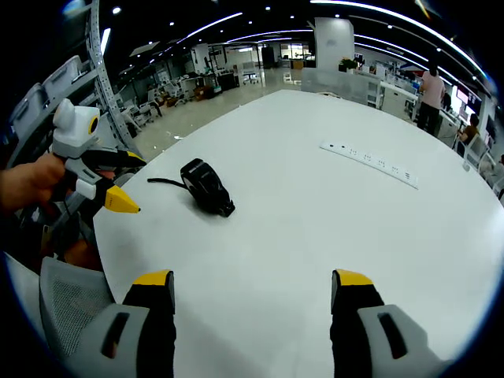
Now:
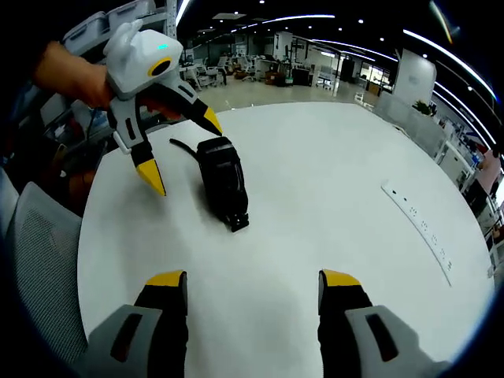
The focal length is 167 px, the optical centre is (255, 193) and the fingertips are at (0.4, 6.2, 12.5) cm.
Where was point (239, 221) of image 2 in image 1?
[228, 207]
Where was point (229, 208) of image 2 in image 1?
[218, 202]
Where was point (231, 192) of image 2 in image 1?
[215, 192]
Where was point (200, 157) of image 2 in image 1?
[186, 176]
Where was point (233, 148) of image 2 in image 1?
[205, 163]
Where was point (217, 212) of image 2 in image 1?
[211, 209]
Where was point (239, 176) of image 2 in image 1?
[216, 178]
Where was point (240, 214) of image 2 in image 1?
[227, 203]
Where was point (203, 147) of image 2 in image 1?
[186, 170]
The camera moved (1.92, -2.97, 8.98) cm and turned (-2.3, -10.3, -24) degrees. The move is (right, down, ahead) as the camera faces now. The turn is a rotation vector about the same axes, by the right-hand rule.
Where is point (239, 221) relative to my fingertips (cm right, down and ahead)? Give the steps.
Match in image 1: (228, 207)
Lens distortion: small
Without the rotation = (228, 207) rotated by (2.3, 10.3, 24) degrees = (256, 194)
Shift in y = 194 - 221 = -27 px
Pixels from centre = 194 - 193 = 1 px
Depth = (focal length * move down - pixels from centre * move ahead) / shift = (167 * (-2.97) - 1 * 8.98) / (-27) = (-495.99 - 8.98) / (-27) = -504.97 / (-27) = 18.7 cm
Right of the camera = (x - centre x) * depth / focal length = (239 - 255) * 18.7 / 167 = -1.8 cm
Down from the camera = (y - centre y) * depth / focal length = (221 - 193) * 18.7 / 167 = 3.1 cm
From the fingertips = (right, down, depth) - fingertips = (-1.8, 3.1, 18.7) - (0.4, 6.2, 12.5) = (-2.2, -3.1, 6.2) cm
Between the fingers? no
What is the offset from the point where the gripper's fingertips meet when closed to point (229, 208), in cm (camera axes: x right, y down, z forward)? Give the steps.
Match in image 1: (218, 202)
Lens distortion: small
Without the rotation = (218, 202) rotated by (2.3, 10.3, 24) degrees = (249, 186)
Shift in y = 186 - 208 = -22 px
Pixels from centre = 186 - 193 = -7 px
Depth = (focal length * move down - pixels from centre * move ahead) / shift = (167 * (-2.97) - (-7) * 8.98) / (-22) = (-495.99 - (-62.86)) / (-22) = -433.13 / (-22) = 19.7 cm
Right of the camera = (x - centre x) * depth / focal length = (229 - 255) * 19.7 / 167 = -3.1 cm
Down from the camera = (y - centre y) * depth / focal length = (208 - 193) * 19.7 / 167 = 1.8 cm
From the fingertips = (right, down, depth) - fingertips = (-3.1, 1.8, 19.7) - (0.4, 6.2, 12.5) = (-3.5, -4.4, 7.2) cm
Between the fingers? no
